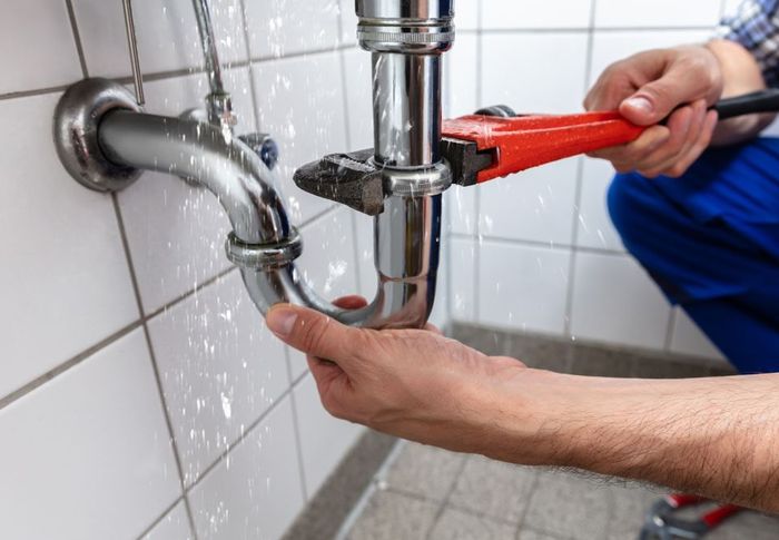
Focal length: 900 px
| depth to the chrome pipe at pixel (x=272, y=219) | 48.2cm |
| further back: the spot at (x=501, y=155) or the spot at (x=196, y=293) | the spot at (x=196, y=293) |
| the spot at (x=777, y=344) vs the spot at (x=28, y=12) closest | the spot at (x=28, y=12) |
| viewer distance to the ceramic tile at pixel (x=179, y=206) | 54.9cm |
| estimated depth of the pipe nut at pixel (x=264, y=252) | 48.6cm |
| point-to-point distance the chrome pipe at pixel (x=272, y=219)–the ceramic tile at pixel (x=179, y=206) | 9.4cm |
